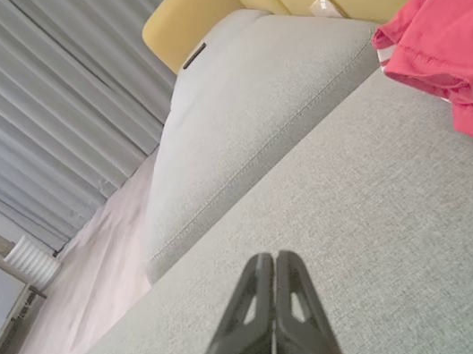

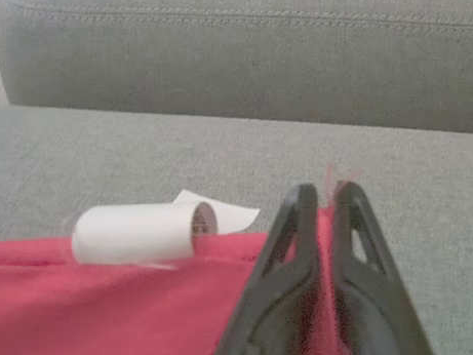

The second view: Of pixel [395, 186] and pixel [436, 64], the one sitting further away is pixel [436, 64].
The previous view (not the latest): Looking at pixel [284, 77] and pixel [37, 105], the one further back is pixel [37, 105].
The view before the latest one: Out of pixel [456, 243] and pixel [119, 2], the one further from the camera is pixel [119, 2].
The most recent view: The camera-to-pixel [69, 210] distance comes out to twenty-five centimetres.
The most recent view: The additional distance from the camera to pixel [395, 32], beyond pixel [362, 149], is twelve centimetres.
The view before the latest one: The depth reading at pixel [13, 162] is three hundred ninety-six centimetres.
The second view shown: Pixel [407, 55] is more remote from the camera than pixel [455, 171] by fifteen centimetres.
